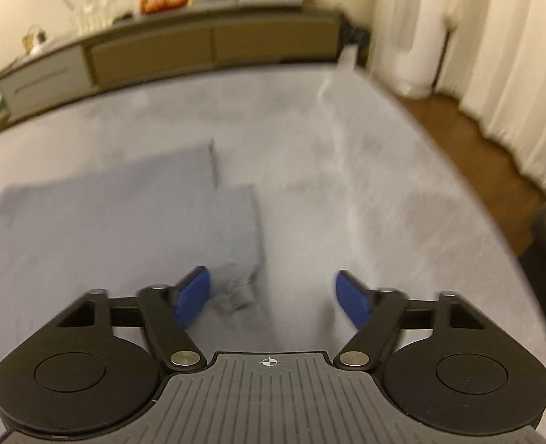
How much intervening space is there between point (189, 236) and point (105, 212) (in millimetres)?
88

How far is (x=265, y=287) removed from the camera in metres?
0.178

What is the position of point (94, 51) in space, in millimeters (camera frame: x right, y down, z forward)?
(-802, -758, 937)

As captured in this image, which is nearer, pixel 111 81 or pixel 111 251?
pixel 111 251

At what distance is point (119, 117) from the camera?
0.324 metres

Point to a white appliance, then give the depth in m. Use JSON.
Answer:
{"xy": [408, 45], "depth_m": 1.135}

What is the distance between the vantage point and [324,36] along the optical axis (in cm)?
109.4

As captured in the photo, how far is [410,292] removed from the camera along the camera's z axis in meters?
0.171

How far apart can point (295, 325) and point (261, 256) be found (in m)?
0.053

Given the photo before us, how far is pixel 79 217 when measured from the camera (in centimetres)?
21.5

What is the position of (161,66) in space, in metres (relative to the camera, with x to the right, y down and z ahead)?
(-0.498, -0.691, 1.083)

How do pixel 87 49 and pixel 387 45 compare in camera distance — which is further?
pixel 387 45

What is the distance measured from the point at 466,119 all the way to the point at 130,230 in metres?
1.678

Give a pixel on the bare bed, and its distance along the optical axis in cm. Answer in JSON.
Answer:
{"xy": [382, 183], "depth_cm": 23.7}

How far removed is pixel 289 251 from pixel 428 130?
1.258 meters

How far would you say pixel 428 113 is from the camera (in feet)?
4.088

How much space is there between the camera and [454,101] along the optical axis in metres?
1.371

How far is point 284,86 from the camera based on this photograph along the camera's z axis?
359mm

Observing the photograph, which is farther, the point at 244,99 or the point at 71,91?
the point at 71,91
